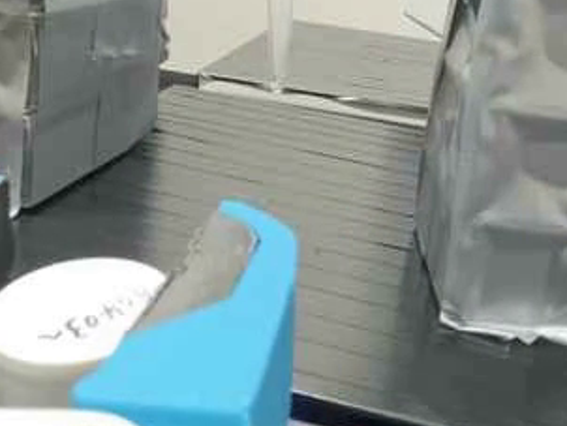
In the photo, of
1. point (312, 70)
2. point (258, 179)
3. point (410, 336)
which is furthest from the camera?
point (312, 70)

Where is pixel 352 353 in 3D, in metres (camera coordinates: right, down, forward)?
(0.020, 0.041, 0.241)

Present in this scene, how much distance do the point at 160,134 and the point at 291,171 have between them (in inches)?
2.92

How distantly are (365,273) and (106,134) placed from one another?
0.422 feet

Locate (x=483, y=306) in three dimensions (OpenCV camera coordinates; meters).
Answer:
(0.063, 0.029, 0.255)

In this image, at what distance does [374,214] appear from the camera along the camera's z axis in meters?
0.34

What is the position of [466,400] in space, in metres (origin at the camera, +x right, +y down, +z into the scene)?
(0.050, 0.051, 0.223)

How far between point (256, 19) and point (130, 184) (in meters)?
0.76

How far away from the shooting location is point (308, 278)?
281 millimetres

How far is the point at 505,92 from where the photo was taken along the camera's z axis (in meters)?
0.23

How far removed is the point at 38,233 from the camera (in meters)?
0.30

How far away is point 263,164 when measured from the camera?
1.242 feet

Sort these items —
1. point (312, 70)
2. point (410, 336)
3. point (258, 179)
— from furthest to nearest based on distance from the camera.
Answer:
point (312, 70) → point (258, 179) → point (410, 336)

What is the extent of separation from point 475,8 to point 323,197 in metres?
0.13

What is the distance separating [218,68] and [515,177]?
1.088ft

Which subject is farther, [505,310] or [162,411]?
[505,310]

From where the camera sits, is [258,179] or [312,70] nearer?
[258,179]

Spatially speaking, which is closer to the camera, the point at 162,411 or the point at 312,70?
the point at 162,411

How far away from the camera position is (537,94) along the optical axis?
0.23 metres

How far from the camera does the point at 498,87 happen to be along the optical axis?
229 millimetres

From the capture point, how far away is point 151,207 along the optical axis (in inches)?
12.75

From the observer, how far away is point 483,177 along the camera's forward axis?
24.0 cm

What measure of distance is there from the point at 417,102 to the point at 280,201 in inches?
7.45
